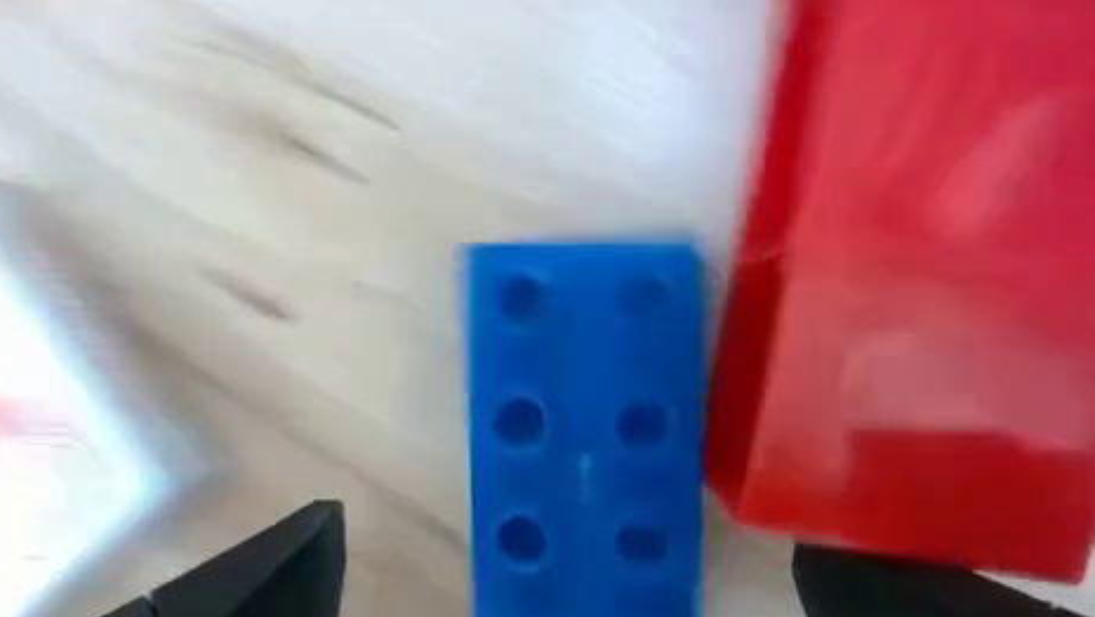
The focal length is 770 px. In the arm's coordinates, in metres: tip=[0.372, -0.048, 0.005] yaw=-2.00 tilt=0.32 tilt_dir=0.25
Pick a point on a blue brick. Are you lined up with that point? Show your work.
Blue brick: at (587, 460)
Where the gripper would land: (575, 535)
Gap right in the picture ≈ 0.001 m
Gap up in the picture ≈ 0.012 m
Picture right, in the arm's axes = (cos(yaw), sin(yaw)) = (cos(-2.00), sin(-2.00)) = (-0.416, -0.909)
Picture up, in the arm's axes = (-sin(yaw), cos(yaw)) = (0.909, -0.416)
Move = gap right × picture right + gap up × picture up = 0.001 × (-0.416, -0.909) + 0.012 × (0.909, -0.416) = (0.010, -0.006) m
New position = tip + move = (0.372, -0.048) + (0.010, -0.006) = (0.382, -0.054) m
Distance to move = √(0.010² + (-0.006)²) = 0.012 m
Lined up (within 0.02 m)? 0.012 < 0.02, so yes
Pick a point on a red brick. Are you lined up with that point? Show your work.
Red brick: at (973, 286)
Where the gripper would land: (575, 535)
Gap right in the picture ≈ 0.042 m
Gap up in the picture ≈ 0.035 m
Picture right, in the arm's axes = (cos(yaw), sin(yaw)) = (cos(-2.00), sin(-2.00)) = (-0.416, -0.909)
Picture up, in the arm's axes = (-sin(yaw), cos(yaw)) = (0.909, -0.416)
Move = gap right × picture right + gap up × picture up = 0.042 × (-0.416, -0.909) + 0.035 × (0.909, -0.416) = (0.014, -0.053) m
New position = tip + move = (0.372, -0.048) + (0.014, -0.053) = (0.386, -0.101) m
Distance to move = √(0.014² + (-0.053)²) = 0.055 m
Lined up (within 0.02 m)? 0.055 ≥ 0.02, so no
